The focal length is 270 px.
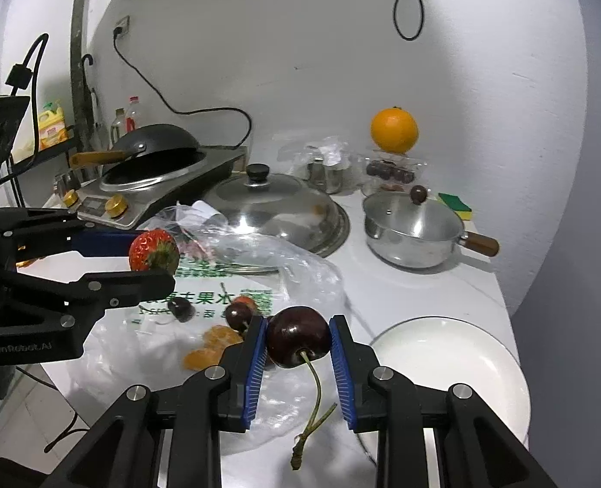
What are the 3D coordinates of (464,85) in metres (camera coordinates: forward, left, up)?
(0.445, -0.375, 0.366)

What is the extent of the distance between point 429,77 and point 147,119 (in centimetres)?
88.6

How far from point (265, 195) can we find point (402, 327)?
0.952 ft

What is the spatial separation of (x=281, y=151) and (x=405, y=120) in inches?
14.33

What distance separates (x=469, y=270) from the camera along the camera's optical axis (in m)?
0.369

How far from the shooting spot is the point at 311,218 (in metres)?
0.422

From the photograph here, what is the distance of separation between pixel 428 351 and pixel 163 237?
26.0 centimetres

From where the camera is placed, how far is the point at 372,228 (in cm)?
37.5

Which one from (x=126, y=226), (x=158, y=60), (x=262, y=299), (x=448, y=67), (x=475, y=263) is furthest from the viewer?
(x=158, y=60)

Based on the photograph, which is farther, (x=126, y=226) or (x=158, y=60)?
(x=158, y=60)

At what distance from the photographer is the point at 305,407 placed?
0.192m

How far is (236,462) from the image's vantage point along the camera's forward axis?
154 millimetres

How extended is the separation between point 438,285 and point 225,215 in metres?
0.334

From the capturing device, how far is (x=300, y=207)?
16.61 inches

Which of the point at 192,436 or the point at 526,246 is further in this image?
the point at 526,246

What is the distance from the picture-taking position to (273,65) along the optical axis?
1.891ft

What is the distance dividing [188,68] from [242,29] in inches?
8.58

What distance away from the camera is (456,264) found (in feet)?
1.266

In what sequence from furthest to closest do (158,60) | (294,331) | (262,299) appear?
(158,60), (262,299), (294,331)

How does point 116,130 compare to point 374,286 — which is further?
point 116,130

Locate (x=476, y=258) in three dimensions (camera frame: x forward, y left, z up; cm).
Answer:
(39.9, -31.4, -2.2)

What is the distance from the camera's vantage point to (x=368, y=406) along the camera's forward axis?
6.5cm

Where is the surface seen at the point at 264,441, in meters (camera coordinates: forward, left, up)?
(0.173, 0.029, -0.161)
